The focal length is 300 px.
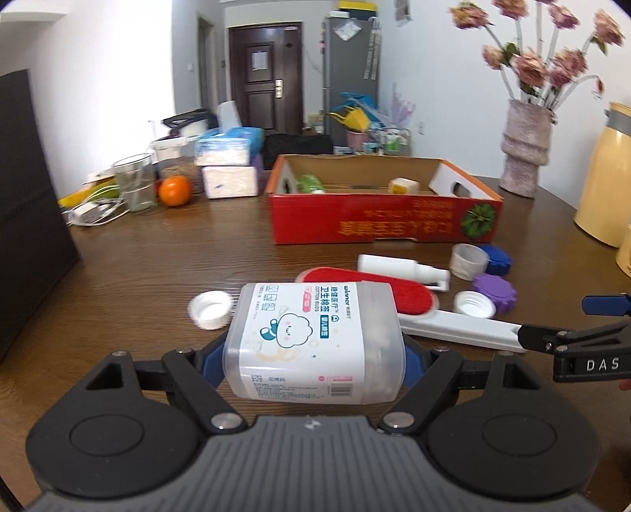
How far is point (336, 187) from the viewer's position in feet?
1.851

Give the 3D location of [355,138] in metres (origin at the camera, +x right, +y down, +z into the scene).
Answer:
(0.392, -1.194, 2.637)

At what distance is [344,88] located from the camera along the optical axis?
105.14 inches

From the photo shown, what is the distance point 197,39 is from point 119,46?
3.448 ft

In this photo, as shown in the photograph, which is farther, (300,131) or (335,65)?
(300,131)

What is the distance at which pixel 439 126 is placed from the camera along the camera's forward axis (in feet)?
5.007

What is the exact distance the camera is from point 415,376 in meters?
0.111

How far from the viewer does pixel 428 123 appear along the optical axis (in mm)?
1676

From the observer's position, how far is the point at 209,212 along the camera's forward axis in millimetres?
485

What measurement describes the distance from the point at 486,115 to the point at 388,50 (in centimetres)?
171.3

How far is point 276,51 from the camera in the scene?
3698 millimetres

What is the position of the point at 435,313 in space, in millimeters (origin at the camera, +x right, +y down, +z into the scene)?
(106, 44, 240)

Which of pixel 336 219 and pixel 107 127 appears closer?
pixel 336 219

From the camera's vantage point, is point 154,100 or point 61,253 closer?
point 61,253

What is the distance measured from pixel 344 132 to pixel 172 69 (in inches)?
72.87

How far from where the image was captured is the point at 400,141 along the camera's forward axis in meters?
1.905

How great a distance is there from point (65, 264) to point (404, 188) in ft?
1.897

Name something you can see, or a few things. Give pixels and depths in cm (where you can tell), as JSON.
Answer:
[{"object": "clear cotton-bud box", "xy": [314, 341]}, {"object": "loose white cap", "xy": [210, 309], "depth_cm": 26.2}]
